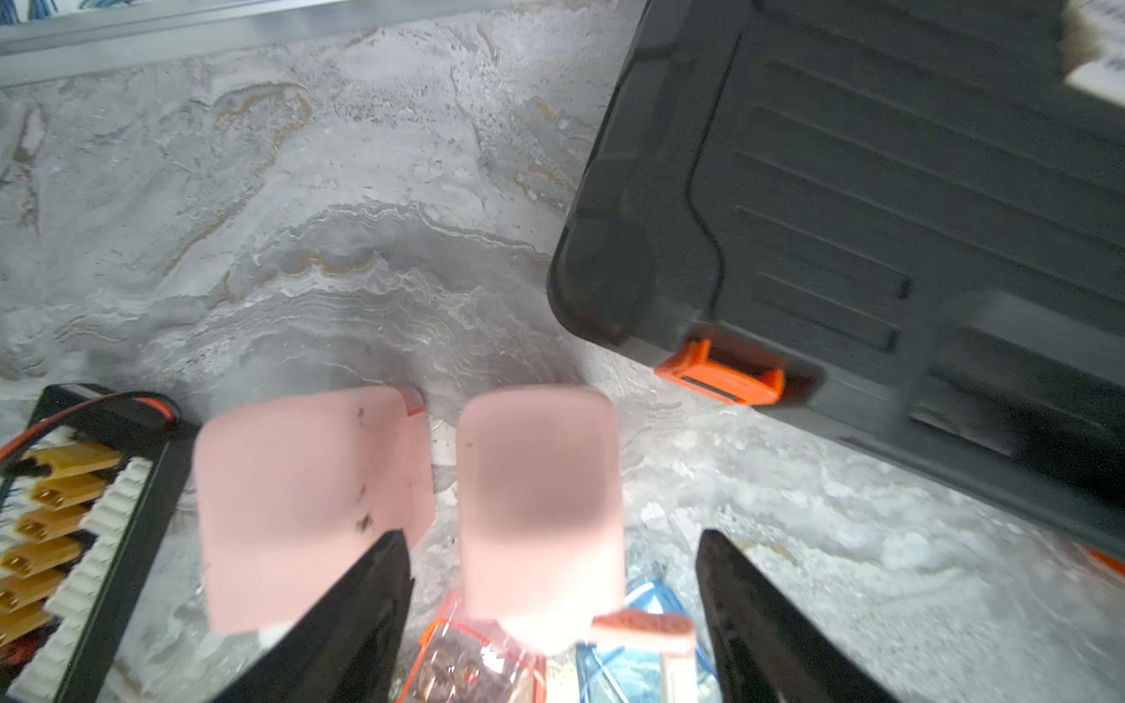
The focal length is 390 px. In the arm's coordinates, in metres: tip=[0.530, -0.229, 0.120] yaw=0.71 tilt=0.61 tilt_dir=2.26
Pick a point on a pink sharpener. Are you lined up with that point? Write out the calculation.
Pink sharpener: at (535, 462)
Where the gripper would land if lowered straight down: (554, 520)
Gap right in the picture: about -0.006 m
Gap up in the picture: about 0.017 m
Picture right, in the arm's axes = (cos(yaw), sin(yaw)) = (cos(0.71), sin(0.71)) = (0.758, 0.652)
Picture up, in the arm's axes = (-sin(yaw), cos(yaw)) = (-0.652, 0.758)
Move = gap right * picture right + gap up * picture up = -0.006 * (0.758, 0.652) + 0.017 * (-0.652, 0.758) = (-0.016, 0.009) m
New position = tip + move = (0.530, -0.229) + (-0.016, 0.009) = (0.514, -0.220) m
Length of the move = sqrt((-0.016)^2 + 0.009^2) = 0.018 m
Lined up (within 0.02 m)? 0.018 < 0.02, so yes
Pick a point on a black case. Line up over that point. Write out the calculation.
Black case: at (881, 212)
Where the gripper would land if lowered straight down: (554, 520)
Gap right in the picture: about 0.107 m
Gap up in the picture: about 0.091 m
Picture right, in the arm's axes = (cos(yaw), sin(yaw)) = (cos(0.71), sin(0.71)) = (0.758, 0.652)
Picture up, in the arm's axes = (-sin(yaw), cos(yaw)) = (-0.652, 0.758)
Move = gap right * picture right + gap up * picture up = 0.107 * (0.758, 0.652) + 0.091 * (-0.652, 0.758) = (0.022, 0.139) m
New position = tip + move = (0.530, -0.229) + (0.022, 0.139) = (0.552, -0.090) m
Length of the move = sqrt(0.022^2 + 0.139^2) = 0.141 m
Lined up to begin with (within 0.02 m)? 0.141 >= 0.02, so no
